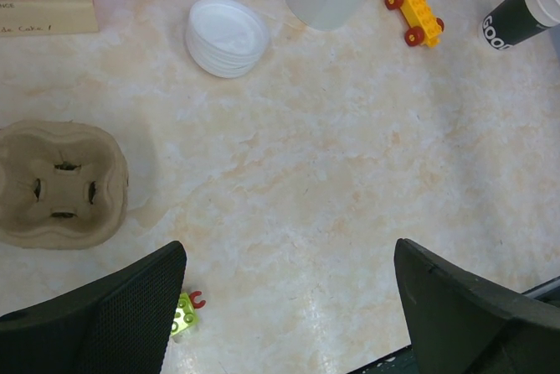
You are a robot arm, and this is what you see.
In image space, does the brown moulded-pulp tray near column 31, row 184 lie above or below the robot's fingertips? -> In the picture, the brown moulded-pulp tray near column 31, row 184 is above the robot's fingertips.
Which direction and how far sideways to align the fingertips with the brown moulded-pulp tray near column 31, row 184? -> Best guess: 9.1 in left.
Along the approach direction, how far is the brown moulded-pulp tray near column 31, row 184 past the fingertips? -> Around 5.3 in to go.
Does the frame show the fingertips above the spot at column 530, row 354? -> Yes.
